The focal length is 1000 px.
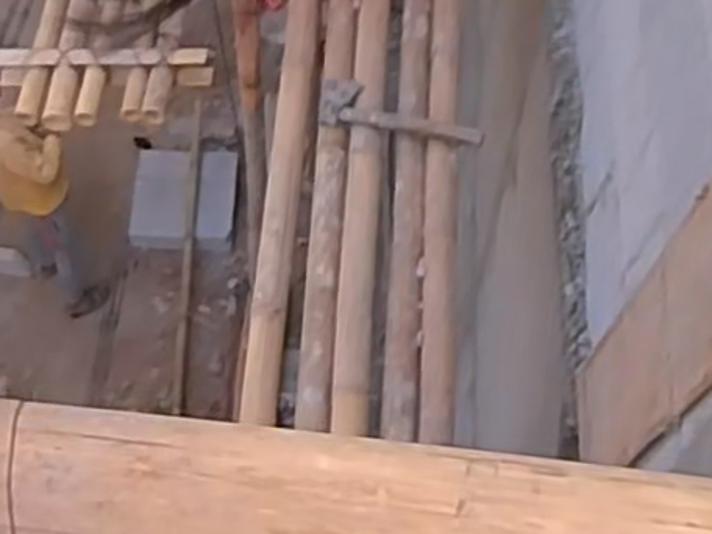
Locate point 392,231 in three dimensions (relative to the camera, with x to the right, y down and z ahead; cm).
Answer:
(6.4, -6.3, 181.2)

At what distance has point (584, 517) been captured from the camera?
1.139 ft

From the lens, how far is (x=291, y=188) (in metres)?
1.84

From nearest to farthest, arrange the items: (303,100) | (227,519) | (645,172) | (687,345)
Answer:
(227,519), (687,345), (645,172), (303,100)

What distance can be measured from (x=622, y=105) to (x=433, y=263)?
410 mm

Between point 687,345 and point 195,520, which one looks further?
point 687,345

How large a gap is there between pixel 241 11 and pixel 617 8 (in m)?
0.92

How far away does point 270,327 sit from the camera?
1.70m

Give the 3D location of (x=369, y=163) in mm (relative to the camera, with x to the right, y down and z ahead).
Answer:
(23, -191, 1863)

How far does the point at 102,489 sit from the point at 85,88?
1747 millimetres

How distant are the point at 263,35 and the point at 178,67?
58.0 centimetres

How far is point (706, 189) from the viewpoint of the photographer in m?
1.29

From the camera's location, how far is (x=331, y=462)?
13.83 inches

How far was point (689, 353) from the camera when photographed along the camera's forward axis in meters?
1.29

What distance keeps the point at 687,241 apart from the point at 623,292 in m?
0.28

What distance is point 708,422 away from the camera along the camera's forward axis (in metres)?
1.22

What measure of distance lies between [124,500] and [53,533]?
1.09 inches

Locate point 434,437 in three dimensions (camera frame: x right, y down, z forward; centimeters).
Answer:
(12.7, 27.8, 164.2)

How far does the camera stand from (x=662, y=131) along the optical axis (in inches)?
59.93

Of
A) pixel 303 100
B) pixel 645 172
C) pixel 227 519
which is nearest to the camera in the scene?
pixel 227 519

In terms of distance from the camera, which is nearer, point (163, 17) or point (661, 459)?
point (661, 459)

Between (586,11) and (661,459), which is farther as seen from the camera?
(586,11)

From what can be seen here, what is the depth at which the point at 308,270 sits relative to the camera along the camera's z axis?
1.77m
